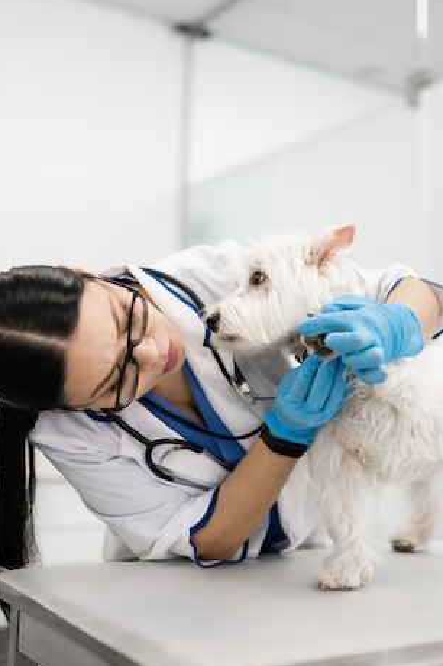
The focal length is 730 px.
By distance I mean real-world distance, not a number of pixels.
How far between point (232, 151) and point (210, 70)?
0.47 meters

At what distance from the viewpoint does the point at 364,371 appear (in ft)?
2.88

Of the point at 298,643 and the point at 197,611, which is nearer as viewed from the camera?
the point at 298,643

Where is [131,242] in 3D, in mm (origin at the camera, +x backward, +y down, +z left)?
(-3805, -473, 472)

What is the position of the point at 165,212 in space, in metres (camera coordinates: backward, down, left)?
(-3.92, -0.65, 0.30)

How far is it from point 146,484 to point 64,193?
271cm

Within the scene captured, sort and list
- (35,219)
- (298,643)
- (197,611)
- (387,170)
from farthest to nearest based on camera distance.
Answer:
(35,219) > (387,170) > (197,611) > (298,643)

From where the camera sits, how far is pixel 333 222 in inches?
114

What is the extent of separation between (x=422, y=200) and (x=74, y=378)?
180 cm

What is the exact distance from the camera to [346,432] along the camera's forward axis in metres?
0.99

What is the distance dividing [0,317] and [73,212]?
9.01ft

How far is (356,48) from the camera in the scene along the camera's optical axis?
3227 mm

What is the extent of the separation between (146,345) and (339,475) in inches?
12.8

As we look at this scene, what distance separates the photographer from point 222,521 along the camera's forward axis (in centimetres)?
107

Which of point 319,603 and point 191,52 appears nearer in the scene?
point 319,603

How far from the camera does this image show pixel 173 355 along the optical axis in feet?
3.51

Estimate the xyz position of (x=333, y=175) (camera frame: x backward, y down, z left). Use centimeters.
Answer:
(-292, -64, -46)

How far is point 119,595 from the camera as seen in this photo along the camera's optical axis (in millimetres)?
887

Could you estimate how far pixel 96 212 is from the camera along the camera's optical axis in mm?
3687

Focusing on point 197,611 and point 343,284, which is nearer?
point 197,611

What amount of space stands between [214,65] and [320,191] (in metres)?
1.32

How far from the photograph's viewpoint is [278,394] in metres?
1.02

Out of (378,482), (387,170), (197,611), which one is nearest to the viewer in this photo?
(197,611)
